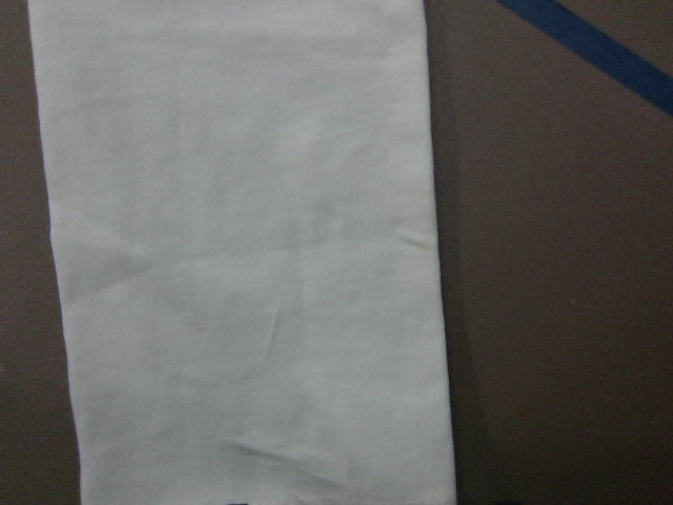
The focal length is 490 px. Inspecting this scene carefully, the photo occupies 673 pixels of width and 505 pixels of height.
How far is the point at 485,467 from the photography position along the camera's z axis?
14.9 cm

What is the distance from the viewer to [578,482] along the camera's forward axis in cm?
14.7

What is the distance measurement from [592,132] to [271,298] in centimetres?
11.1

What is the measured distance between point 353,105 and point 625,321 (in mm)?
105

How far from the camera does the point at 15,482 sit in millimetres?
160

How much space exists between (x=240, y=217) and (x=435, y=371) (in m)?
0.078

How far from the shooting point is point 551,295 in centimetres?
14.9

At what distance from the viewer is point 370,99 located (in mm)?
153

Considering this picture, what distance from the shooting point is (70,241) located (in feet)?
0.524

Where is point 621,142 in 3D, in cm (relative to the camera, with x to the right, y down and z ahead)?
(8.6, -3.4, 14.7)

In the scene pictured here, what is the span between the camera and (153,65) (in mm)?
158

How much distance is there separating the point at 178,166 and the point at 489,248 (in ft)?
0.333

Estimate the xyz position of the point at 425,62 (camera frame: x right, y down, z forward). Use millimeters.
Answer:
(27, -60, 152)

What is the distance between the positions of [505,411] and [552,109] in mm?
93

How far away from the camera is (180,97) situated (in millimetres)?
157

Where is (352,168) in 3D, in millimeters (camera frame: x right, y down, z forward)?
(5, -27, 153)

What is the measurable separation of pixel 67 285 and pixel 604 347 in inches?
6.69

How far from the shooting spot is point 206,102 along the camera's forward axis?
157 millimetres
